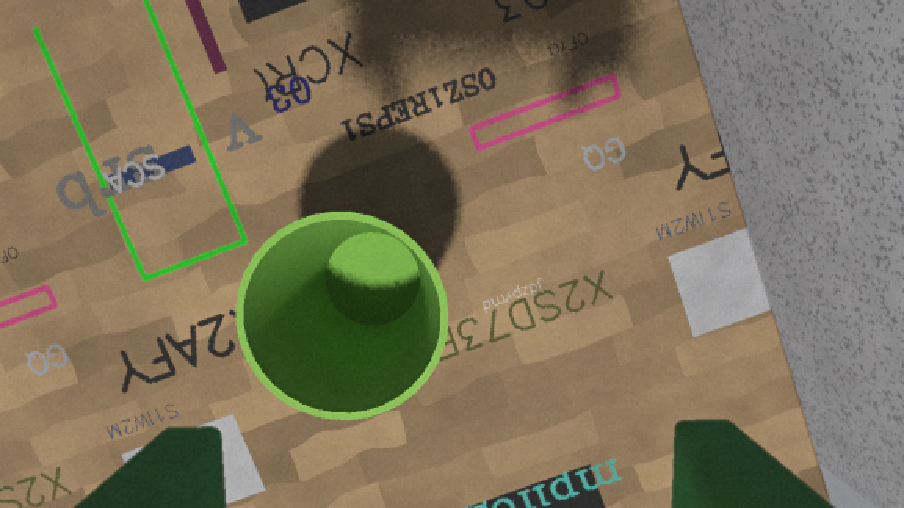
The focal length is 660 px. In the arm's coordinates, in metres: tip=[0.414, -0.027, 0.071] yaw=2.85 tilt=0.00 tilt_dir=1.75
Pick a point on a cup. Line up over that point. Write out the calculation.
Cup: at (342, 315)
Going straight down, the gripper lands at: (447, 314)
Gap right in the image ≈ -0.059 m
Gap up in the image ≈ -0.021 m
Image right, in the arm's axes = (cos(yaw), sin(yaw)) = (cos(2.85), sin(2.85)) = (-0.958, 0.287)
Image up, in the arm's axes = (-sin(yaw), cos(yaw)) = (-0.287, -0.958)
Move = gap right · image right + gap up · image up = -0.059 · (-0.958, 0.287) + (-0.021) · (-0.287, -0.958) = (0.063, 0.003) m
Goal = tip + move = (0.414, -0.027) + (0.063, 0.003) = (0.477, -0.024) m
Length of the move = √(0.063² + 0.003²) = 0.063 m
Already lined up (within 0.02 m)? 0.063 ≥ 0.02, so no
